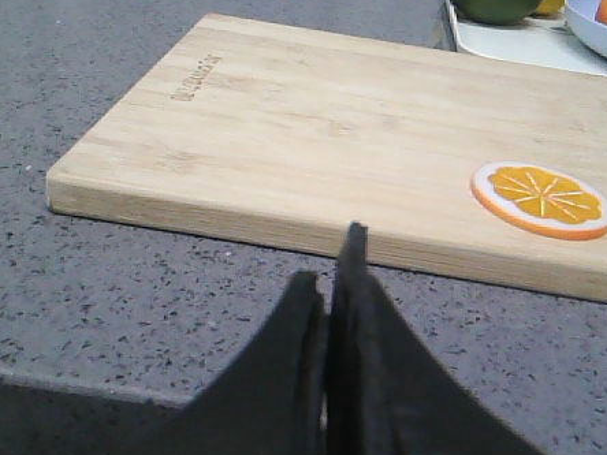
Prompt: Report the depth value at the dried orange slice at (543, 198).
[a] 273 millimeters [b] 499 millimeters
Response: [a] 273 millimeters

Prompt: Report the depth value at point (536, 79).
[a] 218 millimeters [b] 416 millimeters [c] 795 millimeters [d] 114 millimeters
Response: [b] 416 millimeters

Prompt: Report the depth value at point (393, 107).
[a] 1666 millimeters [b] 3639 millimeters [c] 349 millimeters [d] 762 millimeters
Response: [c] 349 millimeters

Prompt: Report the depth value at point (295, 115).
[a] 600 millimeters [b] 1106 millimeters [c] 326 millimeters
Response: [c] 326 millimeters

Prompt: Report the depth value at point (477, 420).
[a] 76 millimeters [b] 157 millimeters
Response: [a] 76 millimeters

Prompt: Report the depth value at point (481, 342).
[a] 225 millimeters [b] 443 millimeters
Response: [a] 225 millimeters

